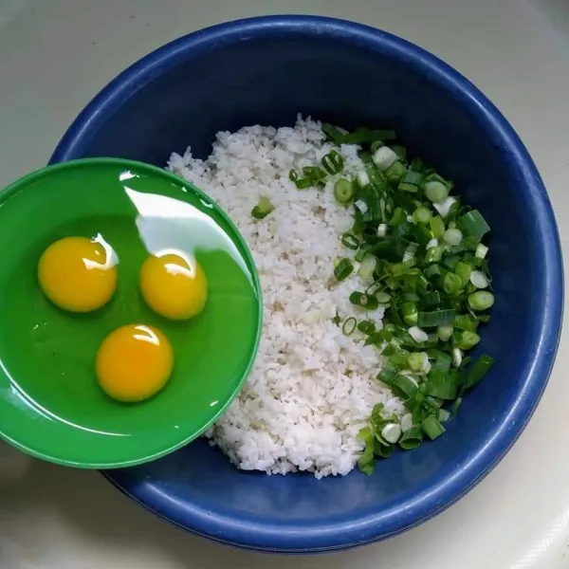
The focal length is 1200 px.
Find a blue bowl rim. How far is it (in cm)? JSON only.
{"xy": [547, 288], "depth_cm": 60.9}
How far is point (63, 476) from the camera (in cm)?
66.7
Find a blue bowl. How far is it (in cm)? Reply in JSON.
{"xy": [434, 134], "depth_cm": 67.1}
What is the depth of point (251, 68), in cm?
65.9
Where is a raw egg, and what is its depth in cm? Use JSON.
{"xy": [134, 362], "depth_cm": 61.3}
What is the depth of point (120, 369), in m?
0.613
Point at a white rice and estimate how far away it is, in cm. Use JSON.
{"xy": [296, 304], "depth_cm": 66.5}
